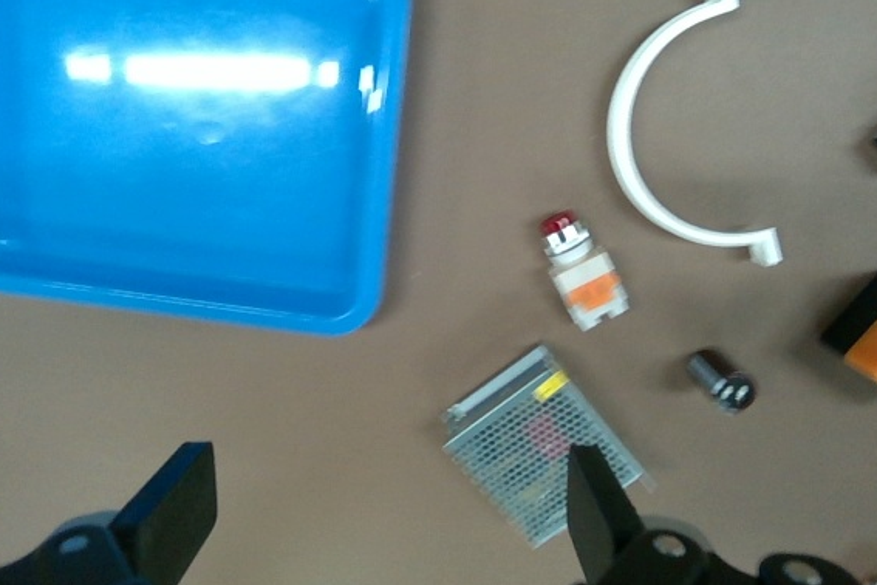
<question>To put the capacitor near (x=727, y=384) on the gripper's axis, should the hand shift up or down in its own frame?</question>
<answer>down</answer>
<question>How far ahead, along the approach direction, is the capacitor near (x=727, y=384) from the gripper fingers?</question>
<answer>23.8 centimetres</answer>
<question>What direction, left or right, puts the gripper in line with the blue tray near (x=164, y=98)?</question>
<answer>left</answer>
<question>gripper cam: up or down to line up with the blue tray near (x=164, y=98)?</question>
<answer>up</answer>
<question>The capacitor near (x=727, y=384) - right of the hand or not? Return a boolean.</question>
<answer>true</answer>
